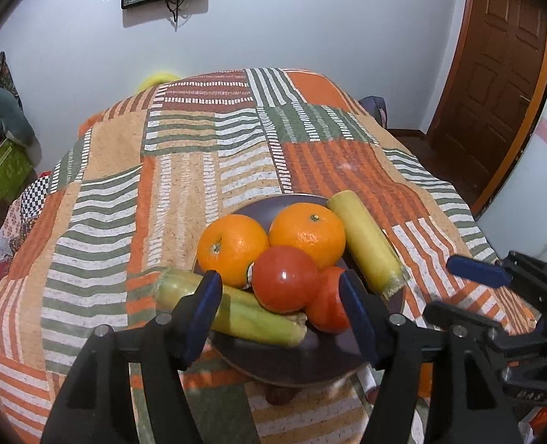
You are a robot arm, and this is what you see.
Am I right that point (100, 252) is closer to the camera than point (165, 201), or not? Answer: Yes
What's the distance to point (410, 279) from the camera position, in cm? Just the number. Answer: 19.8
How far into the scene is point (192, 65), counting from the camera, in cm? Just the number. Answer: 89.1
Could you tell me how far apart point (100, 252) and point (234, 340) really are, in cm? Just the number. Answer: 19.6
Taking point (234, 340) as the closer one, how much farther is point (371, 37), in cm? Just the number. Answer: 80.7
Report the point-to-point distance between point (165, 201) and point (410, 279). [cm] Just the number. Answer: 30.3
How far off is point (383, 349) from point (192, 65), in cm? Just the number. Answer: 124.8
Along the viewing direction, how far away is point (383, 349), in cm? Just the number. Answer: 6.3
